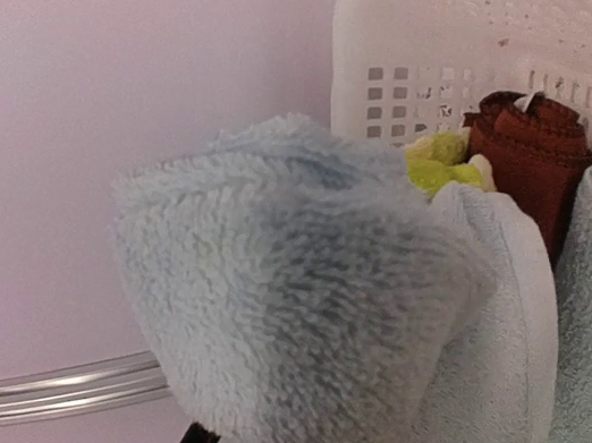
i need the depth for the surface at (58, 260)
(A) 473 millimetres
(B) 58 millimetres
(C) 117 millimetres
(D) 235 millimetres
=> (D) 235 millimetres
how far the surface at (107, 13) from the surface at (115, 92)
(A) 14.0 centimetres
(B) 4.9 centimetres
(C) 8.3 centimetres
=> (B) 4.9 centimetres
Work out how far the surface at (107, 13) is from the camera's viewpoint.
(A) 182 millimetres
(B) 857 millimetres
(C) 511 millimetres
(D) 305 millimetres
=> (A) 182 millimetres
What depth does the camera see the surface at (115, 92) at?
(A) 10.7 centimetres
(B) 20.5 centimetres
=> (B) 20.5 centimetres
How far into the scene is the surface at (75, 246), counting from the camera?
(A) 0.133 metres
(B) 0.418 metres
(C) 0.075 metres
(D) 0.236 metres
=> (D) 0.236 metres
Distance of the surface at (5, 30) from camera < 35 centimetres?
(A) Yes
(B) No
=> (A) Yes
